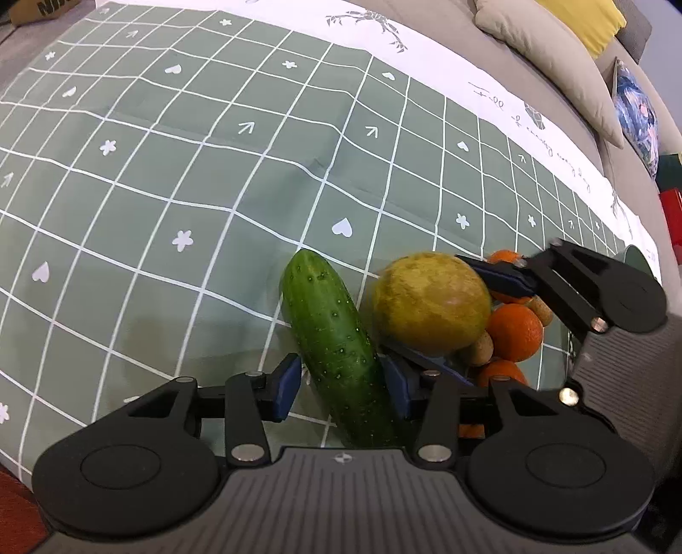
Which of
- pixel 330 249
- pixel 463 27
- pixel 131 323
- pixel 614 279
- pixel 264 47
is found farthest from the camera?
pixel 463 27

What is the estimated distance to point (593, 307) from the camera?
125 millimetres

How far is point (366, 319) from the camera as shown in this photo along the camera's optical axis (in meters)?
0.200

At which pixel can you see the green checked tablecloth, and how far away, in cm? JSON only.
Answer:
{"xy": [171, 171], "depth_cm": 18.0}

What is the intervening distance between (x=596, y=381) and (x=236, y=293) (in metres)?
0.186

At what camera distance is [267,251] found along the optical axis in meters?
0.186

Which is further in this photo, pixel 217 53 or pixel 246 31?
pixel 246 31

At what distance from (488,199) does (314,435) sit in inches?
9.87

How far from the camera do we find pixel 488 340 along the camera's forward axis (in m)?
0.201

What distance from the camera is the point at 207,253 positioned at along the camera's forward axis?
0.171m

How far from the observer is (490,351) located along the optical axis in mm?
199

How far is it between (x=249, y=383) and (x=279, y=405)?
1.3 centimetres

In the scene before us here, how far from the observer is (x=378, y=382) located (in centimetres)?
14.8

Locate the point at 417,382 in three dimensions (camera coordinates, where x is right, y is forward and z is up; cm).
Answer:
(2.8, 11.1, -3.6)

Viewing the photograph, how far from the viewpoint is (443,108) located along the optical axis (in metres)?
0.294

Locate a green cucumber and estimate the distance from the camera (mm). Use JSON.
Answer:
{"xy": [333, 341], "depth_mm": 148}

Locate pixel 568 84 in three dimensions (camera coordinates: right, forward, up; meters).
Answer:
(0.467, 0.431, 0.414)

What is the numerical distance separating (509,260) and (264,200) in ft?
0.582

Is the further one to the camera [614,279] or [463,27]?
[463,27]
